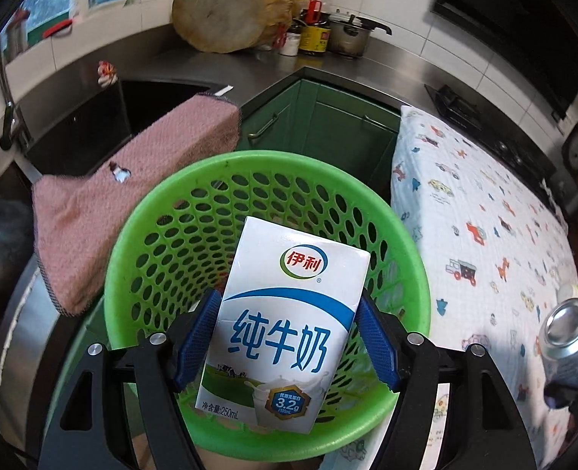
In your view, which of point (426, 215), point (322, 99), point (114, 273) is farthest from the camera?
point (322, 99)

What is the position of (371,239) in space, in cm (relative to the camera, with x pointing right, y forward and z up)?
(8.6, 23.6, -0.5)

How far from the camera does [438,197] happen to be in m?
0.273

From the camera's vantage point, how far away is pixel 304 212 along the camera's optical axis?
0.282 meters

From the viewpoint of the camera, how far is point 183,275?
263 millimetres

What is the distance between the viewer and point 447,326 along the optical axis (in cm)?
17.3

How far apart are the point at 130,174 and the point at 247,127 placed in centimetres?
26.7

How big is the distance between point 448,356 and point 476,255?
9.52 inches

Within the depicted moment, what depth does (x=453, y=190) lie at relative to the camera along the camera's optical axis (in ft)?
0.961

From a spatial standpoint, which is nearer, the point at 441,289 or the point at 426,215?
the point at 441,289

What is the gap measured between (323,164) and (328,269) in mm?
159

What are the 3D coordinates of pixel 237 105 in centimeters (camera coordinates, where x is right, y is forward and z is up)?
(-8.5, 33.9, 21.3)

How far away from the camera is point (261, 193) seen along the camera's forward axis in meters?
0.266

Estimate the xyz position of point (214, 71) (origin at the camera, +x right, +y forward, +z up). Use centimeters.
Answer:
(-17.6, 44.0, 38.8)

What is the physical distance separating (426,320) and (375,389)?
0.227ft

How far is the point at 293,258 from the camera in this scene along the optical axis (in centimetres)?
10.5

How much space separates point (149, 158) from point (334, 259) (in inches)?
10.14

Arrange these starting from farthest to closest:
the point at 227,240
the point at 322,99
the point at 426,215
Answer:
the point at 322,99, the point at 227,240, the point at 426,215

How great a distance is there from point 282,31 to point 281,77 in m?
0.200

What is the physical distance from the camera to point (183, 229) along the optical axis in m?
0.234

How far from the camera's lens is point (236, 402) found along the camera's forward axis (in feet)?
0.297

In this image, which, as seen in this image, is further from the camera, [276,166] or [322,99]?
[322,99]
